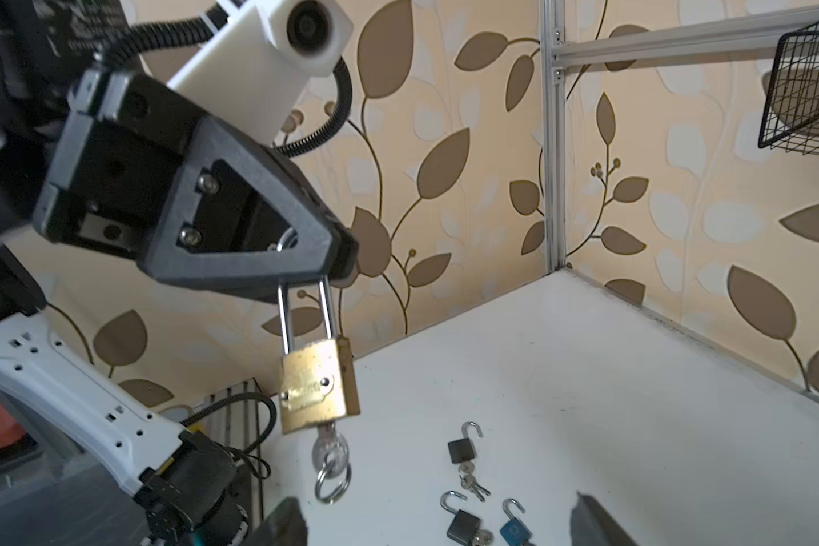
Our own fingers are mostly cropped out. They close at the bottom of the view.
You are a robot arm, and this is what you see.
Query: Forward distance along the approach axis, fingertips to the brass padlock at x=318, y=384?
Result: 1.7 inches
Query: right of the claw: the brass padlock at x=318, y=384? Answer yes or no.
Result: no
